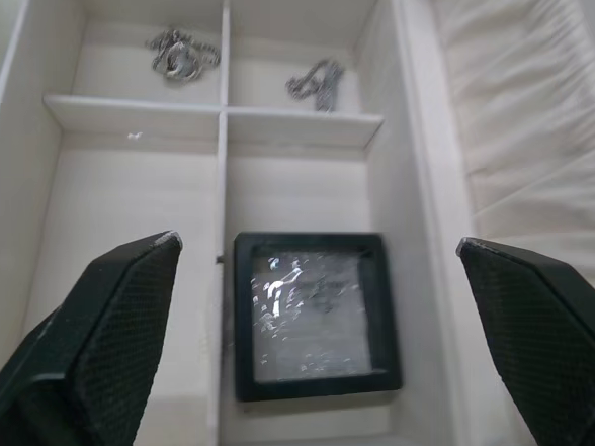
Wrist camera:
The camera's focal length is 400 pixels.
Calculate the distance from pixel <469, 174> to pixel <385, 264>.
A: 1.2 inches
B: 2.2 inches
B
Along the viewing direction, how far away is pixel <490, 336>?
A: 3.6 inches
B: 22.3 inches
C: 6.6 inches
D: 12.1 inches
A
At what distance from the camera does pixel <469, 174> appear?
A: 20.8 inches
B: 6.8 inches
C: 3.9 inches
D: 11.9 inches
B
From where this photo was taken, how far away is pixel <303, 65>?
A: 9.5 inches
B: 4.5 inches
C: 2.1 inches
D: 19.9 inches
A
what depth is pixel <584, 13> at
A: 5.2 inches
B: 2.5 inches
A
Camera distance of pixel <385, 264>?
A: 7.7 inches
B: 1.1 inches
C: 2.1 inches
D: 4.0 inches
A
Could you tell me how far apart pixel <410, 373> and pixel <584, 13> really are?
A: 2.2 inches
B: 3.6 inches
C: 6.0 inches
C
